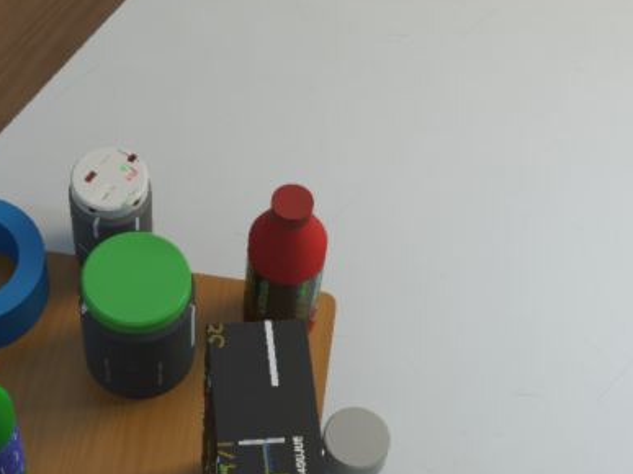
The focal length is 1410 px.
| measured distance the cylinder at [355, 445] to the jar at [138, 314] (mm) | 189 |
| measured distance the point at [0, 458] to the point at [107, 362] (mm) | 110 |
| measured distance the point at [144, 375] to the point at [393, 260] (mm) | 240 |
| measured distance the point at [246, 378] to the point at [18, 245] (mm) | 301 |
